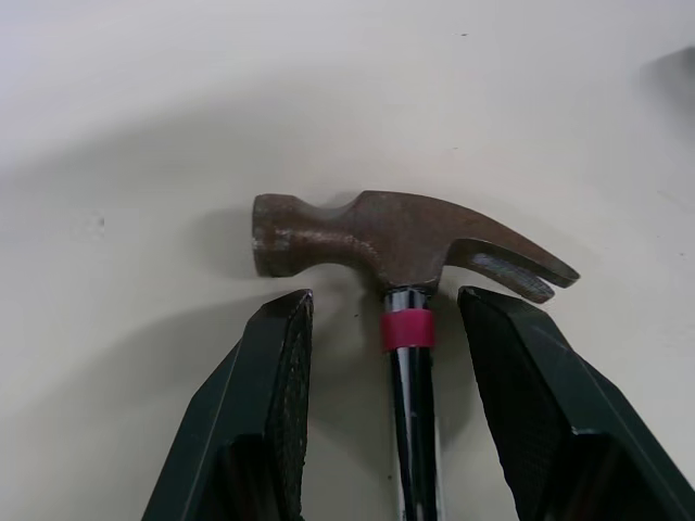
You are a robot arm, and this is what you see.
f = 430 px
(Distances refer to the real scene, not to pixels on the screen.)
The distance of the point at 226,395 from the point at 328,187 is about 7.4 centimetres.
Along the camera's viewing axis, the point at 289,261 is 10.4 centimetres out.
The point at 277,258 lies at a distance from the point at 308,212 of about 1.4 centimetres.
